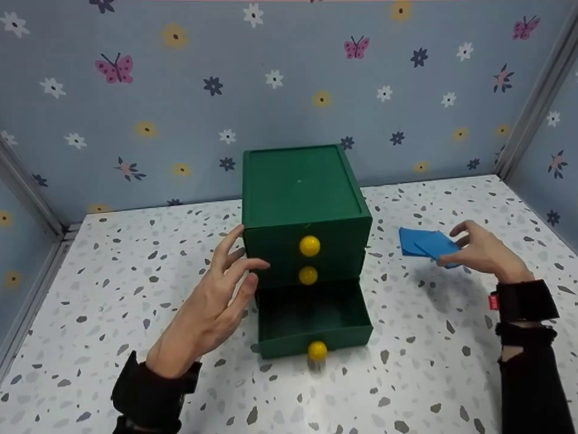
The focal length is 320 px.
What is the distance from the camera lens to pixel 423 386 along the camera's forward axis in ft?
1.586

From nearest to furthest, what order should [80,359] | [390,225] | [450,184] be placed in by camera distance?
1. [80,359]
2. [390,225]
3. [450,184]

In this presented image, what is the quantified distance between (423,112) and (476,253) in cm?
41.7

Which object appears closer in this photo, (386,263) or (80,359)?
(80,359)

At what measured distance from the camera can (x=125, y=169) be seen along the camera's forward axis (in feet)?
2.454

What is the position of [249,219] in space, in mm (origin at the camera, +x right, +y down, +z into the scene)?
(-54, 4, 453)

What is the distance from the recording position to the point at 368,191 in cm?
84.2

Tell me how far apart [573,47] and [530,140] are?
22.2 cm

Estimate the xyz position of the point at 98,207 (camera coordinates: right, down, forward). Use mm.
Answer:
(-468, -23, 811)

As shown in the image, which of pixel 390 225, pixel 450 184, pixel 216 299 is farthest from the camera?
pixel 450 184

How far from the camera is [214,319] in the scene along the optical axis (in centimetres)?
36.3

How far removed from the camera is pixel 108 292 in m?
0.645

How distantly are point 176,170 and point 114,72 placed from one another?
22.7cm

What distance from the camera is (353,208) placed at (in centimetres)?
46.0

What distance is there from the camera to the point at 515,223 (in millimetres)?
734

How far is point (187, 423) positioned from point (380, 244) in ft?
1.597

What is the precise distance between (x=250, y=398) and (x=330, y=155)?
0.417 m

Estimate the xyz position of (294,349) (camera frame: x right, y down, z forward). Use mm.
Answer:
(10, 220, 523)

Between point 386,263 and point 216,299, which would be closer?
point 216,299

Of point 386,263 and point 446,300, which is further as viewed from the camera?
point 386,263

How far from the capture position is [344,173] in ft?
1.712

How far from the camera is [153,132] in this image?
2.297 feet

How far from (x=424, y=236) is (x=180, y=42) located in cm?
59.5
